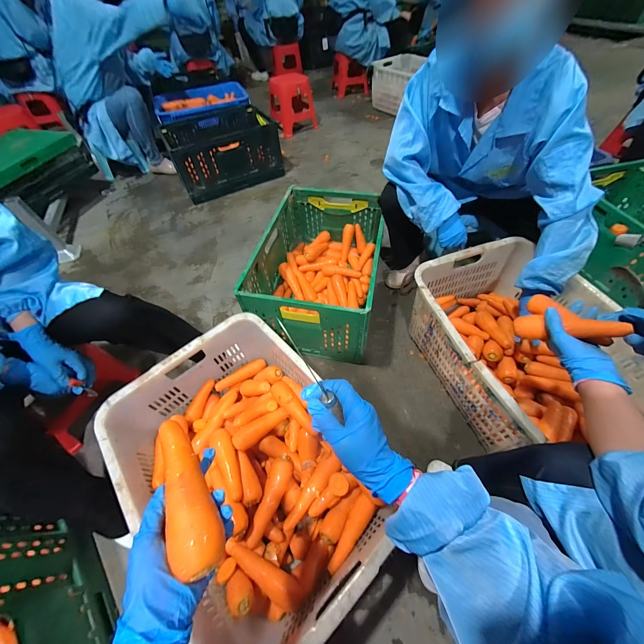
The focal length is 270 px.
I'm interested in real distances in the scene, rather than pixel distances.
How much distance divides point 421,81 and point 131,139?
6.230 ft

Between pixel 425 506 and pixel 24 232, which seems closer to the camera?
pixel 425 506

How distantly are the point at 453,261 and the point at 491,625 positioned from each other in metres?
0.79

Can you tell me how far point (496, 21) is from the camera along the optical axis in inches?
21.20

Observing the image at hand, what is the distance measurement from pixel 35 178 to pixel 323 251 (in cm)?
161.0

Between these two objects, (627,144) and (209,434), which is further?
(627,144)

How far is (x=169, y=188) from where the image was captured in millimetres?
1783

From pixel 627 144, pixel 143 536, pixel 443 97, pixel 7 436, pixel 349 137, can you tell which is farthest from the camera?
pixel 349 137

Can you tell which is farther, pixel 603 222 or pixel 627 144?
pixel 627 144

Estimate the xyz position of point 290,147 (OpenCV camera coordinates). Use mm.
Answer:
(-237, -1295, 2032)

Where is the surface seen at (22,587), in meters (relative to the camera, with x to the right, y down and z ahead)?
(-0.571, 0.506, 0.523)

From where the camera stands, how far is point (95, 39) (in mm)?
1400

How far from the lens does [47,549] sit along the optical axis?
1.973 feet

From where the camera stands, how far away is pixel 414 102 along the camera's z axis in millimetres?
753

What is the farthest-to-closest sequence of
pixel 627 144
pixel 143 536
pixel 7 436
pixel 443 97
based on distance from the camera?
pixel 627 144 → pixel 443 97 → pixel 7 436 → pixel 143 536

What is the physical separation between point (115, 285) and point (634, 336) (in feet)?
5.55

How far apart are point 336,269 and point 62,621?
1116mm

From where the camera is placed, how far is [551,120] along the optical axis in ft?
2.03

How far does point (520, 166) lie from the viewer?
745 mm

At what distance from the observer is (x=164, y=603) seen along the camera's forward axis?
9.64 inches

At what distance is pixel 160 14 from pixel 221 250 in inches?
47.55

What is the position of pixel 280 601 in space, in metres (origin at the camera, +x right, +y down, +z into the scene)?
(-0.082, 0.557, 0.545)

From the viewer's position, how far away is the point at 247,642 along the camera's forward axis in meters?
0.49
